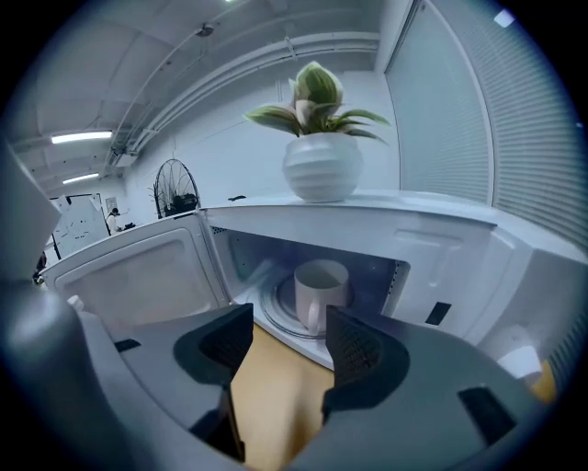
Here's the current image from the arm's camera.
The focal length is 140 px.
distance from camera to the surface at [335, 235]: 94 mm
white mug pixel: [320, 291]
